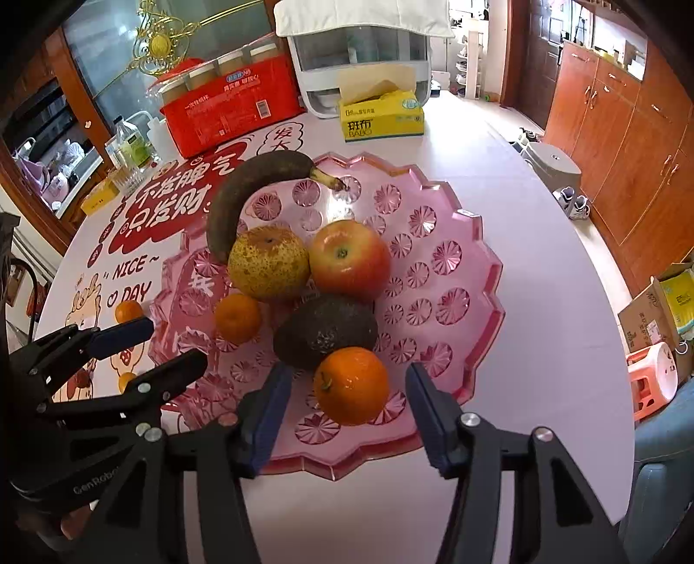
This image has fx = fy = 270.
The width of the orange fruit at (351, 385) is 4.0 centimetres.
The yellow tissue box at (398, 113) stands 6.3 centimetres high.
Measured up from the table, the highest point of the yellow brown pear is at 6.9 centimetres.
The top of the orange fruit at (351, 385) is 7.9 centimetres above the table.
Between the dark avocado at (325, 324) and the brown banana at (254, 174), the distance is 15.7 centimetres.
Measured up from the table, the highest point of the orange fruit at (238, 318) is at 5.5 centimetres.
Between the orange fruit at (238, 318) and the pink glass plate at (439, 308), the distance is 15.1 centimetres.
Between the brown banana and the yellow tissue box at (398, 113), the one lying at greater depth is the yellow tissue box.
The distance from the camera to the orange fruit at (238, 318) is 19.0 centimetres.
